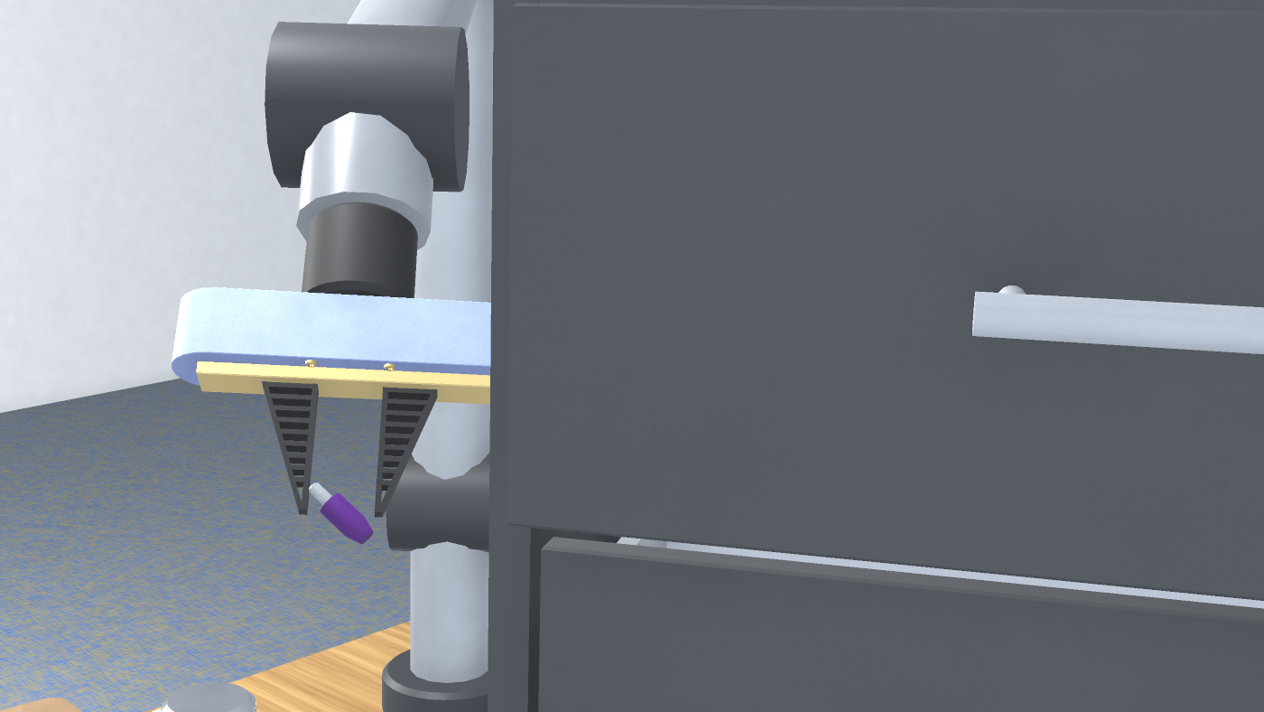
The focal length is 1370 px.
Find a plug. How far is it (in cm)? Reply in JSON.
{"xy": [342, 514], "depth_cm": 57.9}
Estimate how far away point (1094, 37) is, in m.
0.348
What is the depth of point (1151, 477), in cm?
36.3
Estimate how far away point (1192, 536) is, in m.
0.363
